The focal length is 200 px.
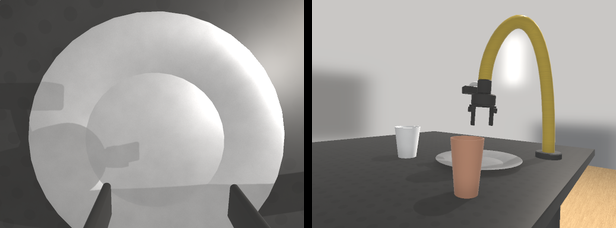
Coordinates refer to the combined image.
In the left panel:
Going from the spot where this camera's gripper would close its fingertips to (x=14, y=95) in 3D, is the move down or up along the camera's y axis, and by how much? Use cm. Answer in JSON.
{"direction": "up", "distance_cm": 6.8}

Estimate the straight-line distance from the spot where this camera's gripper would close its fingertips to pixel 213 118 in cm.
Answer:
12.7

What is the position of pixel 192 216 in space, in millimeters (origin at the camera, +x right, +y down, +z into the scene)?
(46, 116, 226)

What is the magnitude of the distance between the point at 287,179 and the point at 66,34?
29.1 cm

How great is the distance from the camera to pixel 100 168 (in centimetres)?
22.7

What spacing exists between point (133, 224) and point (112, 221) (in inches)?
0.97

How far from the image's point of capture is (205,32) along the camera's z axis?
7.48 inches

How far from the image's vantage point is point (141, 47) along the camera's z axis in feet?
0.652

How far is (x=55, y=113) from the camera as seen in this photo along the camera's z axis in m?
0.210

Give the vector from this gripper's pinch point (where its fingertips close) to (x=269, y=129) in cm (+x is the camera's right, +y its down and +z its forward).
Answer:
(11.0, -3.1, 9.5)

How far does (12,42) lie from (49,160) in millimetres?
133

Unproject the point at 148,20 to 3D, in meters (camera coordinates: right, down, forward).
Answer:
(-0.003, -0.090, 0.190)

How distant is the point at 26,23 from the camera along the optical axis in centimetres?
20.9

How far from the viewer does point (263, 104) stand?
0.655ft

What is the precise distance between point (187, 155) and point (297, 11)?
0.602ft

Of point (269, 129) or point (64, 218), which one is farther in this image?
point (64, 218)

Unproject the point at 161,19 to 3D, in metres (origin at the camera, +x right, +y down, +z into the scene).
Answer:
(0.009, -0.090, 0.189)

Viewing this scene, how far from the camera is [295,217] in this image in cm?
23.2

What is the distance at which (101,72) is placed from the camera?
8.10 inches

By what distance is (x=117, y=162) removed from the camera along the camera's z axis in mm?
225

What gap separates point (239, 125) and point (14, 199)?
276 millimetres

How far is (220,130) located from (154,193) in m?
0.103

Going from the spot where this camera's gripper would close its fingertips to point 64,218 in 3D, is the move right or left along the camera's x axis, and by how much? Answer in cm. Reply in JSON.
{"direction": "left", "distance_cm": 10.8}
